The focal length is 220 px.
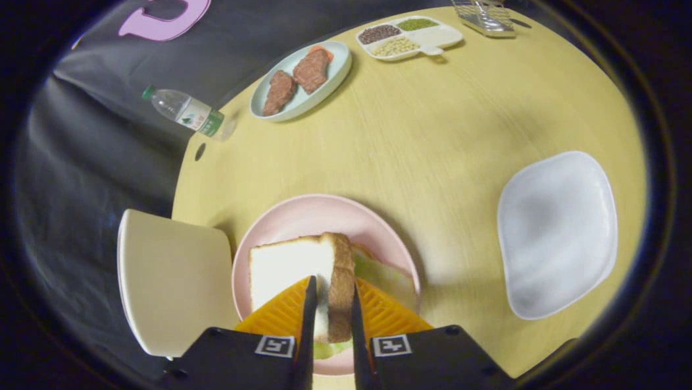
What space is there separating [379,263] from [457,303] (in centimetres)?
7.8

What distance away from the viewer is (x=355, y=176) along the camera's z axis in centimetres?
22.7

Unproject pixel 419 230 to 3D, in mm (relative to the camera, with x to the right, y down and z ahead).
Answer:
(64, 35, 177)

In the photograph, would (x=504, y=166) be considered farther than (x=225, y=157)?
No

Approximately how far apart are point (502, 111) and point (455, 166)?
9.6 cm

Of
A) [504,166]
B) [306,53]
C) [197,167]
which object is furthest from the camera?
[197,167]

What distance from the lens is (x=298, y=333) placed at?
0.247 ft

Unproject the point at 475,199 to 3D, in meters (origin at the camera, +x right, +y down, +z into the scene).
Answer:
(0.109, 0.004, 0.159)

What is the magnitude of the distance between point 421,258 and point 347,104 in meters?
0.234

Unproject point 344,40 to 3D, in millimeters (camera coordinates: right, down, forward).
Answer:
(1, -379, 347)

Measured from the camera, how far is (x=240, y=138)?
0.375m

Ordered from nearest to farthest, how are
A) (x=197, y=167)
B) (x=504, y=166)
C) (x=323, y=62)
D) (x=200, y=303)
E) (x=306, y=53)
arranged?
(x=504, y=166) < (x=200, y=303) < (x=323, y=62) < (x=306, y=53) < (x=197, y=167)

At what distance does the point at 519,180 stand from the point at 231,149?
0.452m

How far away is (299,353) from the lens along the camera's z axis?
0.059 meters

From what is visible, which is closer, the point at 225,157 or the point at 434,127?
the point at 434,127

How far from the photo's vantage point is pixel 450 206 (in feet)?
0.555

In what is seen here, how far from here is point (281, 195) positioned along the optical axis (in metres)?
0.270

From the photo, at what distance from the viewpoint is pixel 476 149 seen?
0.171 m

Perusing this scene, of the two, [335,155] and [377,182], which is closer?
[377,182]

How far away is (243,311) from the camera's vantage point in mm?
199

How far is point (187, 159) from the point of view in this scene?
1.710ft

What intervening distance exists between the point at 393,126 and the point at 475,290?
204 mm

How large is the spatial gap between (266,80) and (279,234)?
1.181 feet
